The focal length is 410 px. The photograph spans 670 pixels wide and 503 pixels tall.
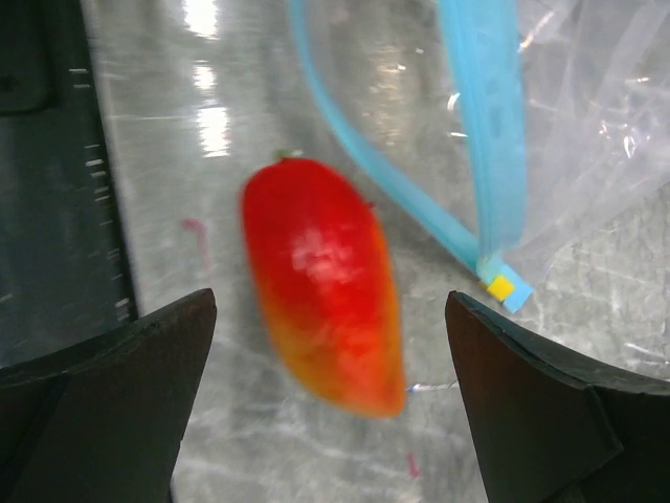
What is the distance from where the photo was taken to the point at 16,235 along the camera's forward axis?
0.603 ft

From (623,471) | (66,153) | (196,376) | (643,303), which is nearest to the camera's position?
(623,471)

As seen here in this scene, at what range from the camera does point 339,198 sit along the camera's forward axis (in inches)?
6.15

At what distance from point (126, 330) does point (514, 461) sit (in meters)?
0.10

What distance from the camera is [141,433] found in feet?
0.32

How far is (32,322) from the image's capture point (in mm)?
192

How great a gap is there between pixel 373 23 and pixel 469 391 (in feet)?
0.51

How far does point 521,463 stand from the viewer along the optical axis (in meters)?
0.09

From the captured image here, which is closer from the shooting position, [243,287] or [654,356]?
[243,287]

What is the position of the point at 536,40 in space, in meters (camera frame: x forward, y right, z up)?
(0.185, 0.088, 0.095)

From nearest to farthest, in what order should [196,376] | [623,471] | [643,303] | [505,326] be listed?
1. [623,471]
2. [505,326]
3. [196,376]
4. [643,303]

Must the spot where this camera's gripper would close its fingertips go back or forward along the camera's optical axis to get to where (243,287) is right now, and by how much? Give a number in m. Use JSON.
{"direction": "forward", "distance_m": 0.049}

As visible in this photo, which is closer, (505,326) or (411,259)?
(505,326)

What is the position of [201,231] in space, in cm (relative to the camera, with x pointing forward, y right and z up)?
(19.2, -6.6, 0.9)

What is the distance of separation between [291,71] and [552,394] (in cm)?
16.1

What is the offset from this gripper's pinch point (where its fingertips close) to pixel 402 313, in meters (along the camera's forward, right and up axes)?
(0.058, 0.035, -0.014)

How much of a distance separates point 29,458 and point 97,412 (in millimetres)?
17

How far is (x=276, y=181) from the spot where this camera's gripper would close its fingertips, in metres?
0.05

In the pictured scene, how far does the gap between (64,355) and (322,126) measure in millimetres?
136

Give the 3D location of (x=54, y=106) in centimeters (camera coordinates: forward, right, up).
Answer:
(17.5, -12.4, 6.1)

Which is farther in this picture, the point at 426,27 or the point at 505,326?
the point at 426,27

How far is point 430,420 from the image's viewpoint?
22.1 cm

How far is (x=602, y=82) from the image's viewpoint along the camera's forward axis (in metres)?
0.19

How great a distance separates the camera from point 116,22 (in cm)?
17.2

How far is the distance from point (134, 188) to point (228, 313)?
72 mm

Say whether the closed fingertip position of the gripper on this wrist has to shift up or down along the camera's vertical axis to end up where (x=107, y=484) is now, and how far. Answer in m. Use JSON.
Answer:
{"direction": "down", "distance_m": 0.030}

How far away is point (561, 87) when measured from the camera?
0.19 meters
